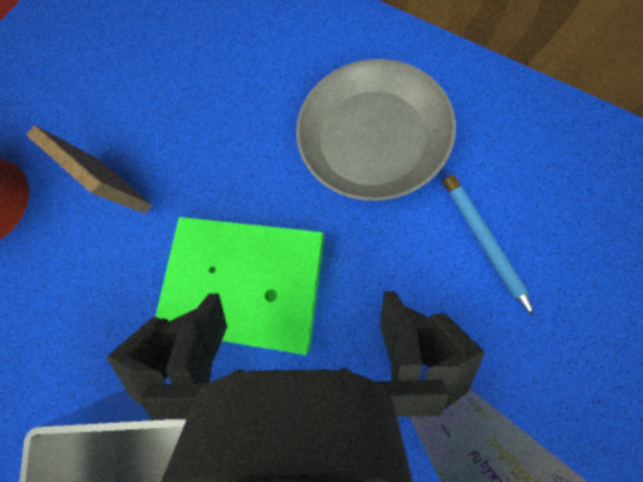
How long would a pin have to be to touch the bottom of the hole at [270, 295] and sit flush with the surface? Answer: 0.7 centimetres
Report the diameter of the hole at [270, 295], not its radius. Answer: 0.9 centimetres
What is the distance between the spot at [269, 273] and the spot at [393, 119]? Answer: 14.8 centimetres
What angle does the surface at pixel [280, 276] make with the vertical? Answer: 90 degrees
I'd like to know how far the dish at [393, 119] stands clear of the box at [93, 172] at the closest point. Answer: 12.7 centimetres
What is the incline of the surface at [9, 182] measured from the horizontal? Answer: 82 degrees
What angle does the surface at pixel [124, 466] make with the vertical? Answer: 90 degrees
